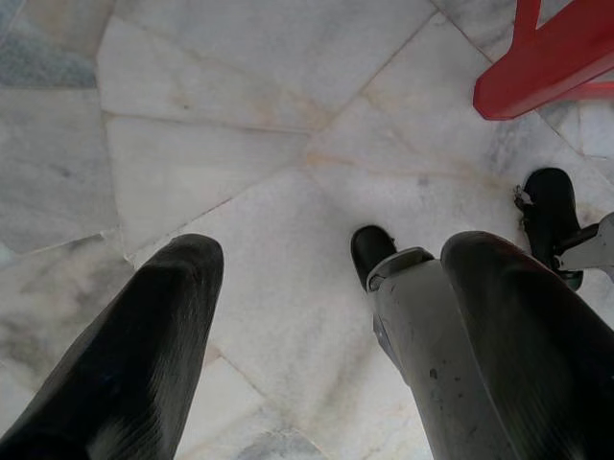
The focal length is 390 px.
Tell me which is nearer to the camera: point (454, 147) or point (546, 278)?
point (546, 278)

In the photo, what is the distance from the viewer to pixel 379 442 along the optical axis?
648 mm

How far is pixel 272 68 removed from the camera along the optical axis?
0.60 m

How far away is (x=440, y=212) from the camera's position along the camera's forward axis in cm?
61.5

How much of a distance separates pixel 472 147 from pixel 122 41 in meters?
0.57

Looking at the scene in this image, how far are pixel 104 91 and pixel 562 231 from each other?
2.435 feet

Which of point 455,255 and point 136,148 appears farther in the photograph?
point 136,148

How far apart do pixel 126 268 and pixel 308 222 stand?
313mm

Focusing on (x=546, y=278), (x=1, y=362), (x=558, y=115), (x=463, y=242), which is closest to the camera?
(x=546, y=278)

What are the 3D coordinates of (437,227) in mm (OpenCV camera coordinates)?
(201, -5, 618)

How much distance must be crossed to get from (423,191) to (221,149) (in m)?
0.33

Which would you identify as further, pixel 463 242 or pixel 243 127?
pixel 243 127

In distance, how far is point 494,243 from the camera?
9.1cm

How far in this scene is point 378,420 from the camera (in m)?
0.64

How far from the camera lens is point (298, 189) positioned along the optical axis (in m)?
0.62

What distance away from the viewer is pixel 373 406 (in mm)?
641

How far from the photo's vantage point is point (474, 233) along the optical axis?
104 mm

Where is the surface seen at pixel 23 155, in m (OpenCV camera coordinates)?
(-0.474, -0.125, 0.639)

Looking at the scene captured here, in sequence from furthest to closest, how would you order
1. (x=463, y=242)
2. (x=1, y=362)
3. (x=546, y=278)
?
(x=1, y=362), (x=463, y=242), (x=546, y=278)

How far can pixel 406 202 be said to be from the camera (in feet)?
2.02

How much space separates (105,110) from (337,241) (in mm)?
429

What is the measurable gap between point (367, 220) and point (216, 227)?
9.59 inches

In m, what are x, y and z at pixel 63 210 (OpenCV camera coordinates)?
(-0.409, -0.034, 0.643)
